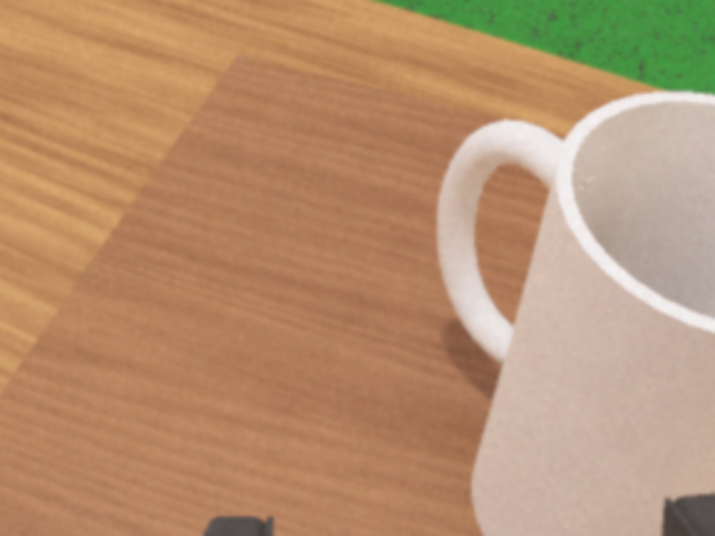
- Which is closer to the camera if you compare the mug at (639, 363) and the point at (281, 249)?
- The mug at (639, 363).
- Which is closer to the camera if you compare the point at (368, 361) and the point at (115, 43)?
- The point at (368, 361).
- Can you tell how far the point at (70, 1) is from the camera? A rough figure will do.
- 0.44 metres.
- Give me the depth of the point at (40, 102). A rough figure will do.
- 0.39 metres.
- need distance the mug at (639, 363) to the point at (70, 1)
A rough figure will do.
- 0.32 metres.
